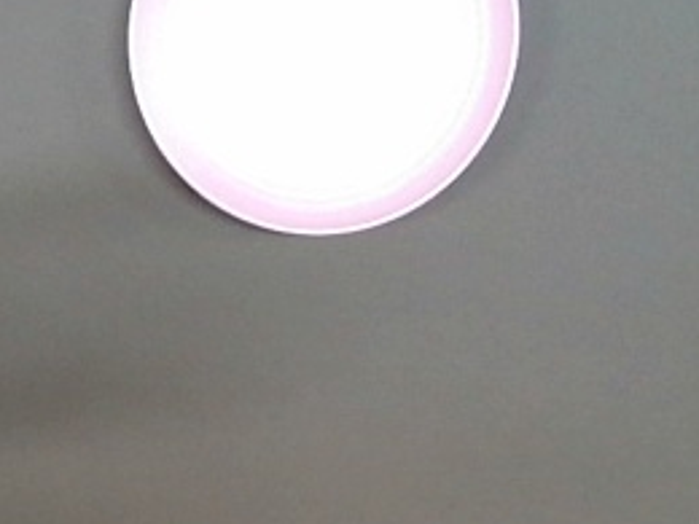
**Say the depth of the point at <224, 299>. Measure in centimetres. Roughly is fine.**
58

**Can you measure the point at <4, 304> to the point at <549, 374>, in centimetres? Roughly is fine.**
31

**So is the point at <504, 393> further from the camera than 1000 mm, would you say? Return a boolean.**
false

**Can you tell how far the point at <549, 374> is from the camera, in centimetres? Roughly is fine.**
61

